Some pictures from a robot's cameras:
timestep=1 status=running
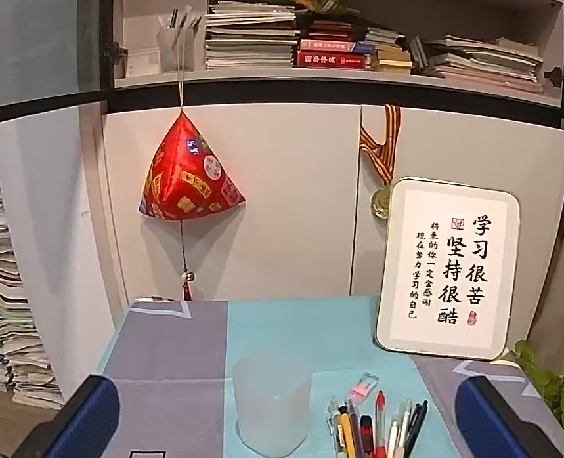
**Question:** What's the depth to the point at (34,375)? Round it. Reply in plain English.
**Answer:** The distance from the camera to the point at (34,375) comes out to 39 inches.

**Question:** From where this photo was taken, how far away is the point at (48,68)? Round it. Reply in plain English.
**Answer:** Seen from the camera, the point at (48,68) lies at a depth of 24 inches.

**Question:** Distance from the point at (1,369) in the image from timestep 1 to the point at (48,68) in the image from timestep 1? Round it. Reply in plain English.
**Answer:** The distance from the point at (48,68) in the image from timestep 1 to the point at (1,369) in the image from timestep 1 is 37 inches.

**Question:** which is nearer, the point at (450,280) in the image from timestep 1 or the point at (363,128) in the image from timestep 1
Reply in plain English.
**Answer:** Of the point at (450,280) in the image from timestep 1 and the point at (363,128) in the image from timestep 1, the lower depth value goes to the point at (450,280) in the image from timestep 1.

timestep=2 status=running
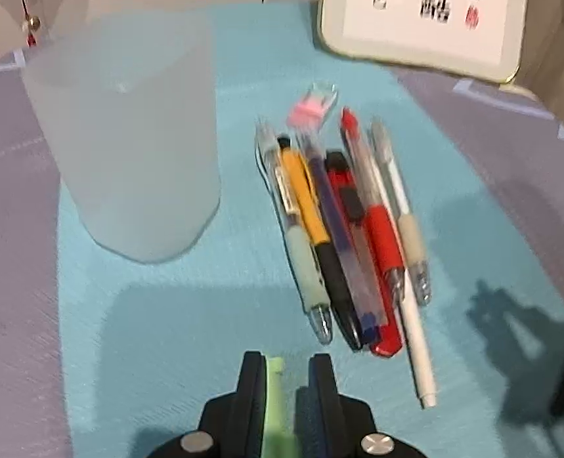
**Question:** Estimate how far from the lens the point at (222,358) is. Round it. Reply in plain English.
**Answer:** Relative to the camera, the point at (222,358) sits at a depth of 6 inches.

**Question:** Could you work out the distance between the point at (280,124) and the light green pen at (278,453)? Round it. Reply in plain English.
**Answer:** distance from the point at (280,124) to the light green pen at (278,453) is roughly 8 inches

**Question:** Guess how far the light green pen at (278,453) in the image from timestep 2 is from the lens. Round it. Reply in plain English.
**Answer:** The light green pen at (278,453) in the image from timestep 2 lies at roughly 5 inches from the camera.

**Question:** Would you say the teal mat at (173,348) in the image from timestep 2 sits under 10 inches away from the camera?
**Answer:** yes

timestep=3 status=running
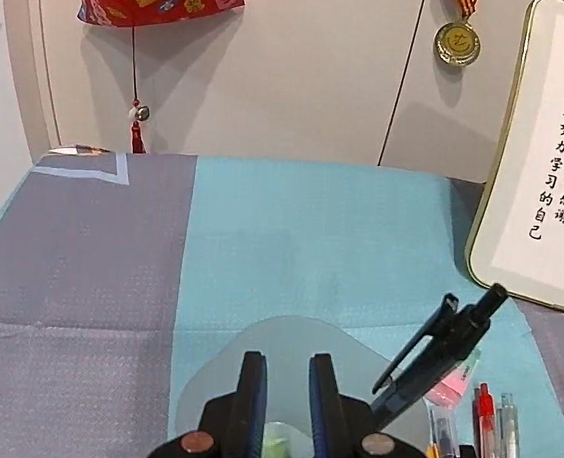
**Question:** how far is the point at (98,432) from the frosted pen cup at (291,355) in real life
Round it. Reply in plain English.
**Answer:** Measured in 3D, the distance from the frosted pen cup at (291,355) to the point at (98,432) is 5 inches.

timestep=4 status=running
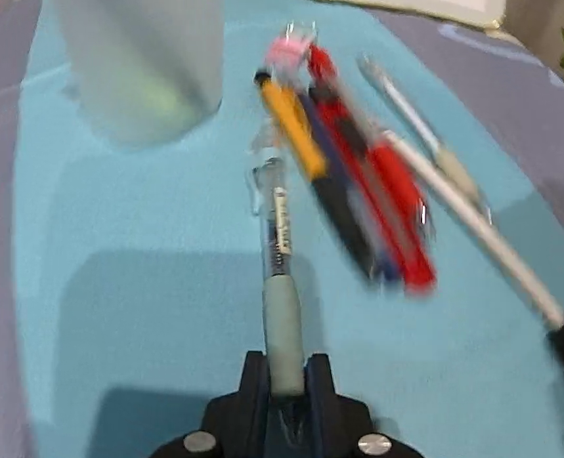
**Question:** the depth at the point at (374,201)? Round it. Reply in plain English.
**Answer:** The point at (374,201) lies at roughly 6 inches from the camera.

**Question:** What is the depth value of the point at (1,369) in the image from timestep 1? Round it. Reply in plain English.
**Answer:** The range from the camera to the point at (1,369) in the image from timestep 1 is 39 inches.

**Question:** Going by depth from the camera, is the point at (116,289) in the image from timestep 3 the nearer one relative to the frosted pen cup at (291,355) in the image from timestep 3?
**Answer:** no

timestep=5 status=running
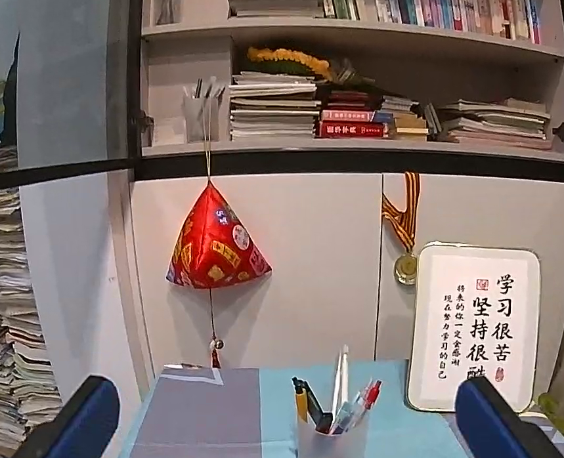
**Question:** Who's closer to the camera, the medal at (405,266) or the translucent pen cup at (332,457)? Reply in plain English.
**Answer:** The medal at (405,266) and the translucent pen cup at (332,457) differ in depth, and the closer of them is the translucent pen cup.

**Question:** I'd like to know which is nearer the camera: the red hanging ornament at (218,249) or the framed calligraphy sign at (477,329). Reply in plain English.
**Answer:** From the camera's viewpoint, the closer of the red hanging ornament at (218,249) and the framed calligraphy sign at (477,329) is the framed calligraphy sign.

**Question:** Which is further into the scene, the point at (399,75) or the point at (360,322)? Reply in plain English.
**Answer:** Looking at the point at (399,75) and the point at (360,322), the one further back is the point at (399,75).

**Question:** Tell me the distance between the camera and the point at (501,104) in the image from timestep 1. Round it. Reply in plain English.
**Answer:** The point at (501,104) in the image from timestep 1 appears at a camera distance of 30 inches.

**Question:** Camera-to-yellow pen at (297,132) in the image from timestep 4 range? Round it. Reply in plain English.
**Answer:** The camera sees the yellow pen at (297,132) in the image from timestep 4 at a depth of 7 inches.

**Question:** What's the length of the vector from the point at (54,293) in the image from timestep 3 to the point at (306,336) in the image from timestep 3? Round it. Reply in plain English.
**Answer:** Measured point to point, the point at (54,293) in the image from timestep 3 and the point at (306,336) in the image from timestep 3 are 7 inches apart.

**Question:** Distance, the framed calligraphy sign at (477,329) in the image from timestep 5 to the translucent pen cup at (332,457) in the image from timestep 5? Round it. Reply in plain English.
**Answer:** Measured in 3D, the distance from the framed calligraphy sign at (477,329) in the image from timestep 5 to the translucent pen cup at (332,457) in the image from timestep 5 is 11 inches.

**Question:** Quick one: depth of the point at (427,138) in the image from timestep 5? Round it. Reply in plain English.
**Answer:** Measured from the camera, the point at (427,138) in the image from timestep 5 is 34 inches away.

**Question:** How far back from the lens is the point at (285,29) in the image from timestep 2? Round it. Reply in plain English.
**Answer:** From where the picture was taken, the point at (285,29) in the image from timestep 2 is about 14 inches away.

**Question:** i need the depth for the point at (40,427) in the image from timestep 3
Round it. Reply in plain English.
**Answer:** Measured from the camera, the point at (40,427) in the image from timestep 3 is 7 inches away.

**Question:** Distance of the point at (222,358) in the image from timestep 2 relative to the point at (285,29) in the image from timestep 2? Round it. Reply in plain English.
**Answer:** The point at (285,29) in the image from timestep 2 and the point at (222,358) in the image from timestep 2 sit about 12 inches from each other.

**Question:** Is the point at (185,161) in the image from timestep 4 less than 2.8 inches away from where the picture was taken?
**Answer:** no

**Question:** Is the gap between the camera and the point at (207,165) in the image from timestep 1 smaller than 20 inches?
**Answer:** no

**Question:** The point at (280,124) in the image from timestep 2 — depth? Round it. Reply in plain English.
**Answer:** The point at (280,124) in the image from timestep 2 lies at roughly 10 inches from the camera.

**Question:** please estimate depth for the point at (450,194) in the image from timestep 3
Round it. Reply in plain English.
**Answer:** The point at (450,194) in the image from timestep 3 is at a depth of 15 inches.

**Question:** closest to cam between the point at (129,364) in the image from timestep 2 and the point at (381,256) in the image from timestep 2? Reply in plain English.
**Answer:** Of the point at (129,364) in the image from timestep 2 and the point at (381,256) in the image from timestep 2, the camera is closer to the point at (129,364) in the image from timestep 2.

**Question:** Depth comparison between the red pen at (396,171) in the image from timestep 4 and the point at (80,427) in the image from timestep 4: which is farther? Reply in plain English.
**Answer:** Ranking the red pen at (396,171) in the image from timestep 4 and the point at (80,427) in the image from timestep 4 by depth, the farther comes out as the red pen at (396,171) in the image from timestep 4.

